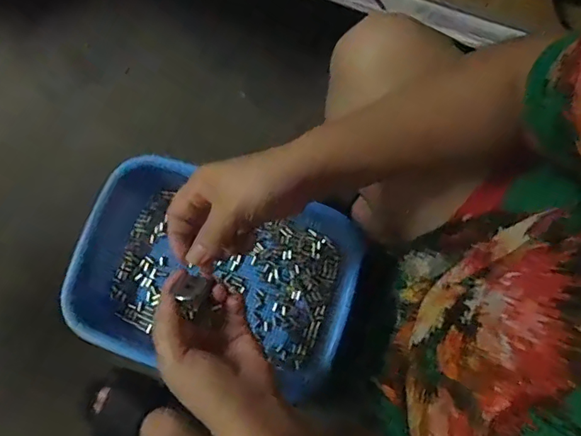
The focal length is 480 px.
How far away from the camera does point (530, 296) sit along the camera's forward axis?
0.30m

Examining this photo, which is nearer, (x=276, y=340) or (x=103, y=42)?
(x=276, y=340)

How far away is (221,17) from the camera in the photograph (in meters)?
0.86

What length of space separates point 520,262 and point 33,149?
2.998ft

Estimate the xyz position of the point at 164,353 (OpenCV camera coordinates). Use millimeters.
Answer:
(-94, 102, 364)

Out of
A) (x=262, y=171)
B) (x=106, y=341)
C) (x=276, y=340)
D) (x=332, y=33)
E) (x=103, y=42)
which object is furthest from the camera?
(x=103, y=42)

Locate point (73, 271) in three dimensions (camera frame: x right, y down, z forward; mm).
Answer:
(-226, 56, 510)

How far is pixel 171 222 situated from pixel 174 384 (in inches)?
5.00

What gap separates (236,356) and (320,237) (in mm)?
215

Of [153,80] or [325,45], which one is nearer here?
[325,45]

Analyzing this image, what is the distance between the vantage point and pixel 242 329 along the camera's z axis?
0.41 meters

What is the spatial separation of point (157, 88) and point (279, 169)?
2.261ft

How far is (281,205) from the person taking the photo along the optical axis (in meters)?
0.39

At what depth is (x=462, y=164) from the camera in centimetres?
43.4

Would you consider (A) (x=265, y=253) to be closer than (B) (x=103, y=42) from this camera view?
Yes

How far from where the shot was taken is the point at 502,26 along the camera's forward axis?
0.49 metres

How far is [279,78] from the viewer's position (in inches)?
36.35

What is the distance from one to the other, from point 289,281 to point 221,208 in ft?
0.69

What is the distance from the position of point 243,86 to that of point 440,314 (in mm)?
654

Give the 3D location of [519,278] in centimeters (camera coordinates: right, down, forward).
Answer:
(15.5, 4.1, 31.9)

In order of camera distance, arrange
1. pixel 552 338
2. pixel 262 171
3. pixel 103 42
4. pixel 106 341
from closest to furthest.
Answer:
pixel 552 338, pixel 262 171, pixel 106 341, pixel 103 42

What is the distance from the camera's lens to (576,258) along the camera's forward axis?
28.4 centimetres

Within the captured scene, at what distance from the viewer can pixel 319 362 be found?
540 millimetres
